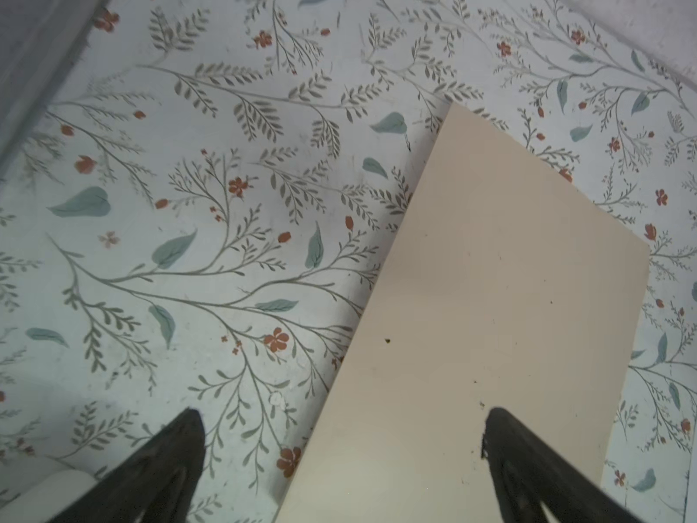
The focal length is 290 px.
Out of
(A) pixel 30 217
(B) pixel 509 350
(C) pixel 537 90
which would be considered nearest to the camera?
(A) pixel 30 217

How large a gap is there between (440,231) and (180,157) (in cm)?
19.6

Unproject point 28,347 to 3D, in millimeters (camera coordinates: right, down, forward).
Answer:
(-194, 49, 175)

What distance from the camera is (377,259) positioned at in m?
0.230

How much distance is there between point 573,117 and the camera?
285mm

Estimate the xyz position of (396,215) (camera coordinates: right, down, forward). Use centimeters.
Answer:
(3.8, -3.5, 23.7)

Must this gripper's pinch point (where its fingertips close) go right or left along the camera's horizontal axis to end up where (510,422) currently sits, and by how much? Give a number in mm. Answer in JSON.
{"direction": "right", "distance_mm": 44}

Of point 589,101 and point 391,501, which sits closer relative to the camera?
point 391,501

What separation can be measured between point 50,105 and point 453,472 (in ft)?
1.216

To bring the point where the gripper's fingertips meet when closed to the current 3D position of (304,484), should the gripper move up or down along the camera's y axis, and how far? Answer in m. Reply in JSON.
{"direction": "down", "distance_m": 0.080}

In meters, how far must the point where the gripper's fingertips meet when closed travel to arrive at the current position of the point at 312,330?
0.121

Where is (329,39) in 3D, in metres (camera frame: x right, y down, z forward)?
(-0.016, -0.173, 0.241)

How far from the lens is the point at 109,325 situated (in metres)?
0.186

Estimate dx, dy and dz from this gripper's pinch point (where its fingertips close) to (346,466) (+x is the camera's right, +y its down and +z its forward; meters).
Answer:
(0.000, 0.075, 0.098)

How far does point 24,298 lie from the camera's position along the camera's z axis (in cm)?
17.8

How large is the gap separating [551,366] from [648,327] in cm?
11.7

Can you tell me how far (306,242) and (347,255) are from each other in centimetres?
3.3

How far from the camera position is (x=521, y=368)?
0.239m

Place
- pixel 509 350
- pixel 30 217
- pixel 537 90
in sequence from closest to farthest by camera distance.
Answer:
pixel 30 217, pixel 509 350, pixel 537 90

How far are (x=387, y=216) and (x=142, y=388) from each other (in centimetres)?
20.1

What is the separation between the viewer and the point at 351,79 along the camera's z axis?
0.791 ft

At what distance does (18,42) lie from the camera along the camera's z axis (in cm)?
19.7

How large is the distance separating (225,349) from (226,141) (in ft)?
0.456

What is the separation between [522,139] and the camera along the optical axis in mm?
271

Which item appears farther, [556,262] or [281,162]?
[556,262]

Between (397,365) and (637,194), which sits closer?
(397,365)

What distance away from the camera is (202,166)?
0.208 metres
